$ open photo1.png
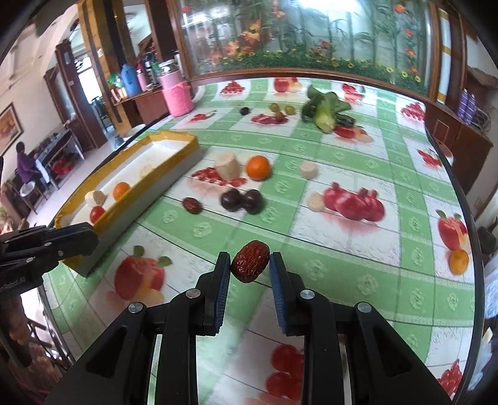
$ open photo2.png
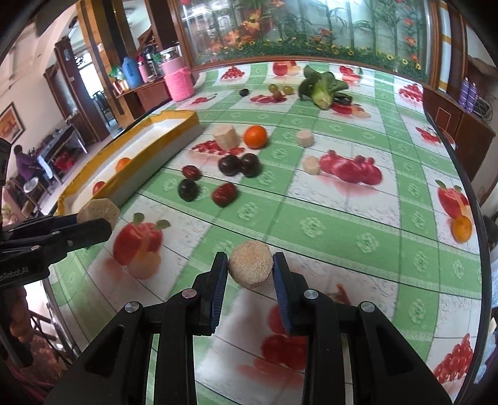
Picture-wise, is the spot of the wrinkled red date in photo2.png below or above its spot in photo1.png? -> above
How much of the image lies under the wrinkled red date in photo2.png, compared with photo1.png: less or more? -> more
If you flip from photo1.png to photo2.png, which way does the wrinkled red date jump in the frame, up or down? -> up
